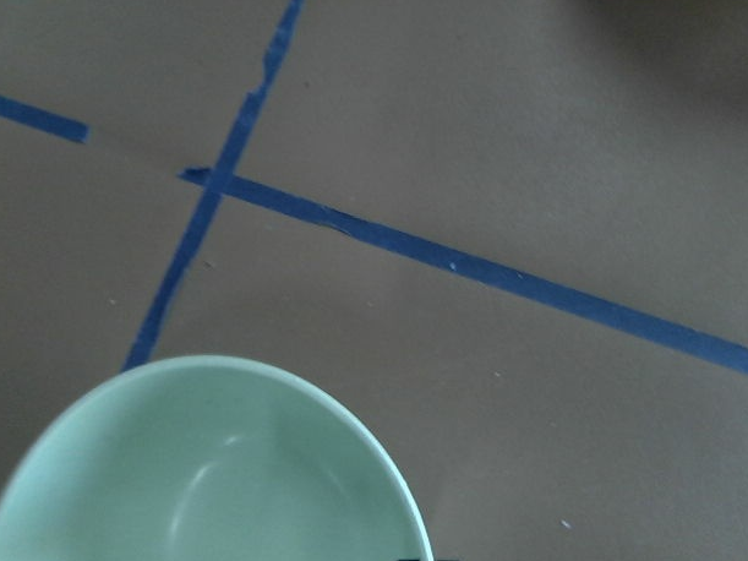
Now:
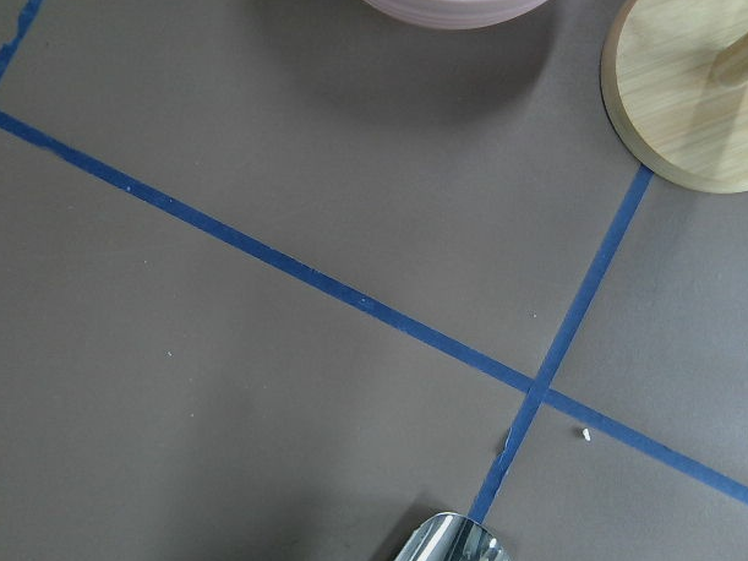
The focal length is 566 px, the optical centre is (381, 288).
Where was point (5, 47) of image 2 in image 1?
[250, 96]
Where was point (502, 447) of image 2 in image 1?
out of view
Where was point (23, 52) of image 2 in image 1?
[276, 99]
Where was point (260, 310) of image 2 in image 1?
[700, 433]
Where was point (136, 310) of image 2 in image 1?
[496, 454]
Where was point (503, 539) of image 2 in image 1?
out of view
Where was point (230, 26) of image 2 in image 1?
[560, 24]
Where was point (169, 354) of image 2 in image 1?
[564, 523]
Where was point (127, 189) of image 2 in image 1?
[452, 266]
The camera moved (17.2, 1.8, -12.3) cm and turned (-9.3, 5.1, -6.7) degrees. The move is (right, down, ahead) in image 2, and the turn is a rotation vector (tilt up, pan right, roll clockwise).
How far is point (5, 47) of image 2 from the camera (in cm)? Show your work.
Match in image 1: (250, 96)
Lens distortion: small
Corrected for the turn = (250, 96) rotated by (9.3, -5.1, 6.7) degrees = (215, -39)
Parallax in x = 215 - 5 = 210 px
Pixels from centre = 215 - 381 = -166 px
Depth = (focal length * move right - pixels from centre * move ahead) / parallax = (566 * 17.2 - (-166) * (-12.3)) / 210 = (9735.2 - 2041.8) / 210 = 7693.4 / 210 = 36.6 cm
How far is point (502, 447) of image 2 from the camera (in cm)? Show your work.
Match in image 1: out of view, so can't triangulate
Estimated depth ≈ 35.0 cm
